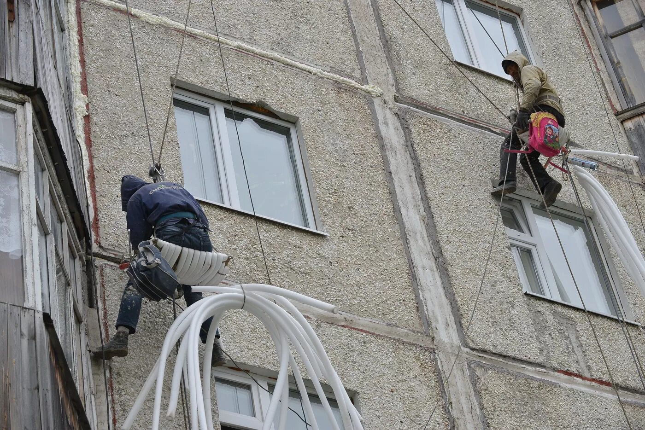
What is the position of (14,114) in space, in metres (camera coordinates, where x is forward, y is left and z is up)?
(10.33, 1.77, 0.58)

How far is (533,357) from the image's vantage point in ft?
49.0

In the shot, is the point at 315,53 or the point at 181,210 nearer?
the point at 181,210

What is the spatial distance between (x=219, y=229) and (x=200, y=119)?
1845mm

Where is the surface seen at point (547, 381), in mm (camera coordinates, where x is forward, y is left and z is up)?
(14765, -1854, -1376)

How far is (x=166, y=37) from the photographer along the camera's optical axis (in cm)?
1539

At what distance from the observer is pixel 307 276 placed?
13.9 meters

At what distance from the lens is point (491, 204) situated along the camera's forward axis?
16.7 m

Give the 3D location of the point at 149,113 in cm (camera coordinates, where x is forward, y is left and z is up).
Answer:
(1423, 137, 81)

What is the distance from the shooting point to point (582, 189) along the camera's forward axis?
59.1 feet

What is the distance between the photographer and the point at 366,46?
17715 mm

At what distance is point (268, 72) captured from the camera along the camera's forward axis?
16014mm

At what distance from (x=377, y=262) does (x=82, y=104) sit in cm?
278

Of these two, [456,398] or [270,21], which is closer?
[456,398]

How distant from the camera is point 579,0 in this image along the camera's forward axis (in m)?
22.4

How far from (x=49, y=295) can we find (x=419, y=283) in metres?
5.38

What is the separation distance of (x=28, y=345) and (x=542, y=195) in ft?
28.9

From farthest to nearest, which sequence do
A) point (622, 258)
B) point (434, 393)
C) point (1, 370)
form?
point (622, 258), point (434, 393), point (1, 370)

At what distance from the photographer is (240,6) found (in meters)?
16.7

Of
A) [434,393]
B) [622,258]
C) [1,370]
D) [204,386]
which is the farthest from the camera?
[622,258]

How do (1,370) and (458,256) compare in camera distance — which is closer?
(1,370)

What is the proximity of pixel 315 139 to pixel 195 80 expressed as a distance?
124 centimetres

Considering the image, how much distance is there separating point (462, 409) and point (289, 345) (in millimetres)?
1625
